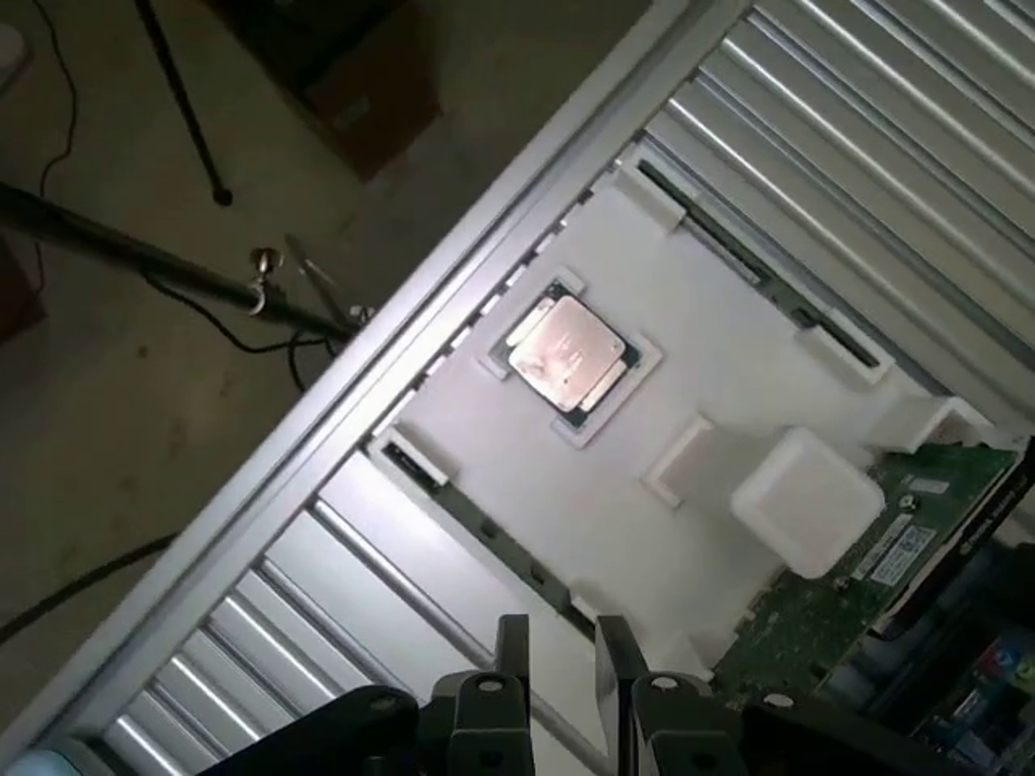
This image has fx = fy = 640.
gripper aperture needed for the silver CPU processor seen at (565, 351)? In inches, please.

1.9 inches.

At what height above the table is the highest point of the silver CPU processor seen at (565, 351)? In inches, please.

0.9 inches.

